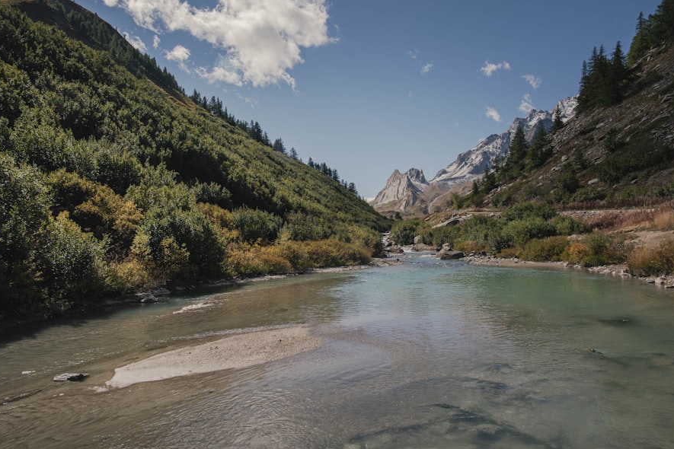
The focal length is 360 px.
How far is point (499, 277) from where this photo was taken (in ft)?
92.6

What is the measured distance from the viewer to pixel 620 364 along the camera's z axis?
30.4ft

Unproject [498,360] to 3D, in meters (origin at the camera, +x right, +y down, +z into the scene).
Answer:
(4.40, 3.70, 9.93)

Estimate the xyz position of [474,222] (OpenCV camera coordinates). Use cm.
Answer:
(2312, -37, 6059)

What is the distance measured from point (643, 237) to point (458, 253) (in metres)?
23.0

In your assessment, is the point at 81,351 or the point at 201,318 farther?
the point at 201,318

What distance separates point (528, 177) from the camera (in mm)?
78906

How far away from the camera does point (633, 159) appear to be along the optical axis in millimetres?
49101

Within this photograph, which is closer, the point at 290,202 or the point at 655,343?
the point at 655,343

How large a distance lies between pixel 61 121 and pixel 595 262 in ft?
178

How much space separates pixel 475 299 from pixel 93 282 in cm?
1988

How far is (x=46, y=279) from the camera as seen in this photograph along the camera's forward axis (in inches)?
646

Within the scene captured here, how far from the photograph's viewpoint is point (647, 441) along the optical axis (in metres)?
5.95

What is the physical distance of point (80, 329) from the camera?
13933 millimetres

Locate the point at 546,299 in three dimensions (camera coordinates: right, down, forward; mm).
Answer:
(10674, 3811, 18532)

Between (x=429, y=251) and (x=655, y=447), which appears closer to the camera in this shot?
(x=655, y=447)

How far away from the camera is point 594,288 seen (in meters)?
20.9

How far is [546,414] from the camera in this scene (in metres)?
6.94

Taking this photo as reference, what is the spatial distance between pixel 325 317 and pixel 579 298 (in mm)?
12829

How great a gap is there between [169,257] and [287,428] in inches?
825

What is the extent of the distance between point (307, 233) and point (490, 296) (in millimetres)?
30024

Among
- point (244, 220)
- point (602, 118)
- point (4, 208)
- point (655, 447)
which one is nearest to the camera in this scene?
point (655, 447)

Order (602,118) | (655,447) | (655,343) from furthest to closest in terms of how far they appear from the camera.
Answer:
1. (602,118)
2. (655,343)
3. (655,447)
